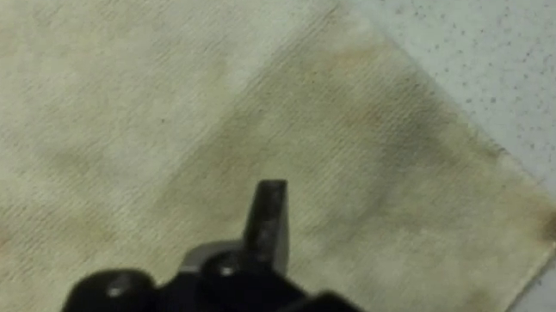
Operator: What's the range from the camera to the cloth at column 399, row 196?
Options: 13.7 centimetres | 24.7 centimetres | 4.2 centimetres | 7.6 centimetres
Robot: 24.7 centimetres
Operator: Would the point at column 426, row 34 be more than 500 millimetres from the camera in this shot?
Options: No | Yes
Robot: No
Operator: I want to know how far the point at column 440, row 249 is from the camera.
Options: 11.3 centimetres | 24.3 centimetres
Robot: 24.3 centimetres
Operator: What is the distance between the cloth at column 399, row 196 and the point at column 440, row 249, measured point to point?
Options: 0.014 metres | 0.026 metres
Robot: 0.026 metres
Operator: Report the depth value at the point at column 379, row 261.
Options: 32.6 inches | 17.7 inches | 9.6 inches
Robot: 9.6 inches
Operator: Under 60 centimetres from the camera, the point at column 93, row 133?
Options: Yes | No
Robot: Yes
